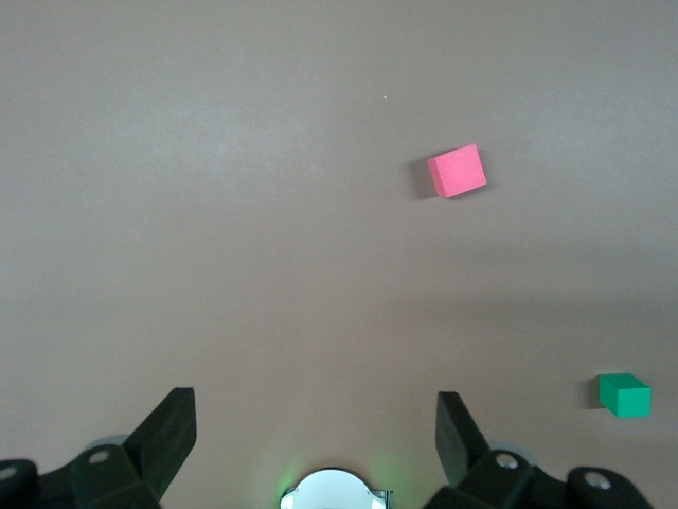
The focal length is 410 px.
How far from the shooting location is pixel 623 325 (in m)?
0.67

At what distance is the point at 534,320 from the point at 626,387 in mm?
169

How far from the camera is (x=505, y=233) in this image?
646 millimetres

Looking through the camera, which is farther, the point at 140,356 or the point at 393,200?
the point at 140,356

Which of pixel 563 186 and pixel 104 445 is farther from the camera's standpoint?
pixel 563 186

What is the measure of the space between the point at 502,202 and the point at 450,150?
0.12 m

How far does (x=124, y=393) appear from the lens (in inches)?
28.36

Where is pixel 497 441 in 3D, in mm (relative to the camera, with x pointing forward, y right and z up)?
(712, 271, -318)

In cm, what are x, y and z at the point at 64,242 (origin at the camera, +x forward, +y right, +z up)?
(67.4, -46.1, 2.8)

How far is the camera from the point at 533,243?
647 millimetres

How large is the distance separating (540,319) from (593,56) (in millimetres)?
404

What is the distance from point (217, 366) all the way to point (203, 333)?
6.3cm

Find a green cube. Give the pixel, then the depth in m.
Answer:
[624,395], 0.636 m

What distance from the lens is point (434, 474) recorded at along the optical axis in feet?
2.39

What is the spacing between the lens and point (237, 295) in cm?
68.0

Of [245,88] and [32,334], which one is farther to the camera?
[32,334]

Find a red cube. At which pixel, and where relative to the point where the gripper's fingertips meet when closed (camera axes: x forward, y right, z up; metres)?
(456, 172), offset (0.411, 0.170, 0.184)

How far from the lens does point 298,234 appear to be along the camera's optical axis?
65.8 centimetres

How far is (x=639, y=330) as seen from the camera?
667 millimetres
